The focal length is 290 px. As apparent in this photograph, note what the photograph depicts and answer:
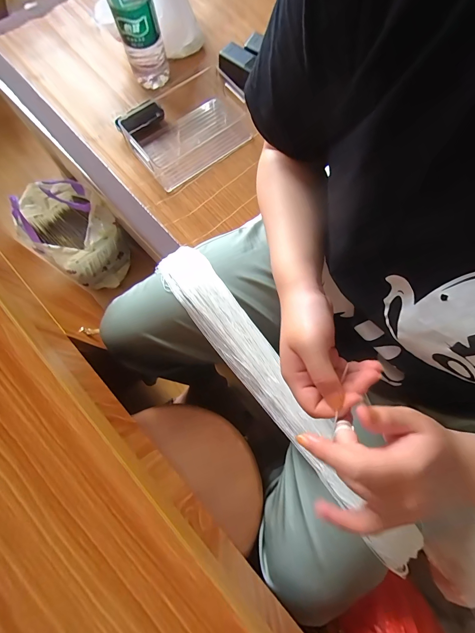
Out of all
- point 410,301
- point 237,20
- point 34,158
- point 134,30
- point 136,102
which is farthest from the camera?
point 34,158

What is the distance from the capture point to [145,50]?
2.138ft

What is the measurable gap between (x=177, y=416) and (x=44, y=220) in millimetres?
800

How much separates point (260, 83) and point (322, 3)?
0.13 meters

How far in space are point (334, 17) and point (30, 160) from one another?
1412mm

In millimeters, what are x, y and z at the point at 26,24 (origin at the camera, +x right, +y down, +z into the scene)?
(-507, -703, 717)

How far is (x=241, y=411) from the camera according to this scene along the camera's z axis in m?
0.95

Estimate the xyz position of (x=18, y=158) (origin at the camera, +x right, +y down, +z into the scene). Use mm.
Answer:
(-860, -618, 1167)

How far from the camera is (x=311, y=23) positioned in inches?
7.92

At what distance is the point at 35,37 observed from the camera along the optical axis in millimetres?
714

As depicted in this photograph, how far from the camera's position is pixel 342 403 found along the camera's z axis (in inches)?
9.79

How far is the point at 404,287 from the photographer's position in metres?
0.26

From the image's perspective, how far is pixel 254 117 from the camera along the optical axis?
34.0 centimetres

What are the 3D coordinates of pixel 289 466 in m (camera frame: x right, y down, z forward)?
(0.082, 0.236, 0.458)

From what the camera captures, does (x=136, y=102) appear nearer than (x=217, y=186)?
No

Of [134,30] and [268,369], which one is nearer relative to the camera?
[268,369]

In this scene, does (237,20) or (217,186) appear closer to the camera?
(217,186)

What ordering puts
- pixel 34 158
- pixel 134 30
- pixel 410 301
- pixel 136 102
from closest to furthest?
1. pixel 410 301
2. pixel 134 30
3. pixel 136 102
4. pixel 34 158

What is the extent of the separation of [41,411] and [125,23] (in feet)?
2.46

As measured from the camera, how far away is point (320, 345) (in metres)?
0.25

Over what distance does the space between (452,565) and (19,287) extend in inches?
27.95

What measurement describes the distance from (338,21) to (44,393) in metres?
0.31

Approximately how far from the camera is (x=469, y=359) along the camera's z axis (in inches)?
9.33
